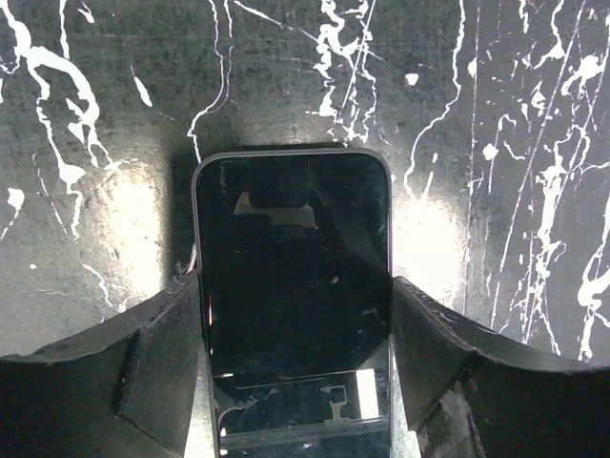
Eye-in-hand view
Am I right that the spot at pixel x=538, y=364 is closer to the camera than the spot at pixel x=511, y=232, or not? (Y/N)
Y

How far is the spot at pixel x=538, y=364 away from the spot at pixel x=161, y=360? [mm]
79

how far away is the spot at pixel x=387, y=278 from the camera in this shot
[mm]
141

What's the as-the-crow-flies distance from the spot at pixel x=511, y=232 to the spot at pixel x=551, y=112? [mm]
56

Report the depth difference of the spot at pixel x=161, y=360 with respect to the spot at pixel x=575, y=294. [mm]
-104

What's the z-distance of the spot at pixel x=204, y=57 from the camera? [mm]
132

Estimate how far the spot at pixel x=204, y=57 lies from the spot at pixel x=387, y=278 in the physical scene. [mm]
105

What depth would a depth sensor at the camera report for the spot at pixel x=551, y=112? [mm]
163

